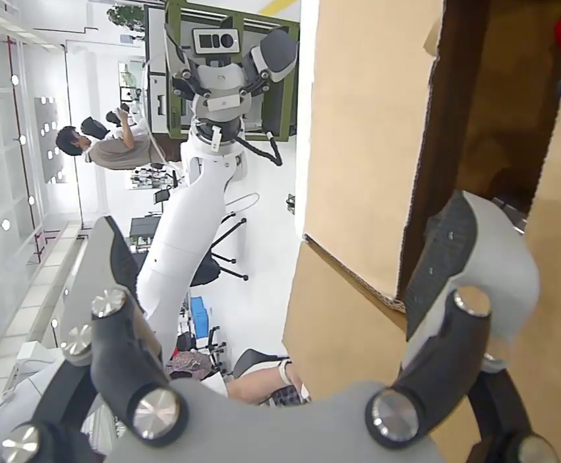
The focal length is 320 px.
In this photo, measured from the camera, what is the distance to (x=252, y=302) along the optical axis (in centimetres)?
308.4

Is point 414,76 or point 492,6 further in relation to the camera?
point 492,6

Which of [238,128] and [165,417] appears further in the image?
[238,128]

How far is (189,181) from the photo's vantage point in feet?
1.56

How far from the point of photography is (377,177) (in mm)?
201

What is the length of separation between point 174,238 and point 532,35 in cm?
47.2

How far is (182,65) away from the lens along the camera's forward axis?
1.040ft

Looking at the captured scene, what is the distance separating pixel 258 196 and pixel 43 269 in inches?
238.86

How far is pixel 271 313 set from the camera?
264.6 cm

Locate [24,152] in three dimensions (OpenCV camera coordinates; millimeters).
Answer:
(-4946, -1506, 5864)

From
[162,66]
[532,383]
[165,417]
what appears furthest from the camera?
[162,66]

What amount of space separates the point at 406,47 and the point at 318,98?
10.1 centimetres

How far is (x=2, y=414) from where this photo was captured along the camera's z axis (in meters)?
0.38

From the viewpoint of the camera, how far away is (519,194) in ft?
0.80

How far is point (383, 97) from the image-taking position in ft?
0.60

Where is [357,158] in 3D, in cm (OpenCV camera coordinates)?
(5.2, -5.1, 21.7)

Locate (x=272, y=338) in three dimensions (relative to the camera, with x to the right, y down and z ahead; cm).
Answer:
(-8.2, 85.7, 264.8)

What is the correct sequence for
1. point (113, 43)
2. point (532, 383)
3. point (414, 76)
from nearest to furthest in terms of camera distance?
point (532, 383), point (414, 76), point (113, 43)

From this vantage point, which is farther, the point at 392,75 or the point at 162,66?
the point at 162,66

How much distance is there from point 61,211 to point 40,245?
0.83 m

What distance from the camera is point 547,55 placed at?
21.1 cm

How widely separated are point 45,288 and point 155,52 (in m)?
6.62

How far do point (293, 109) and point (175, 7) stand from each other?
74.1 cm
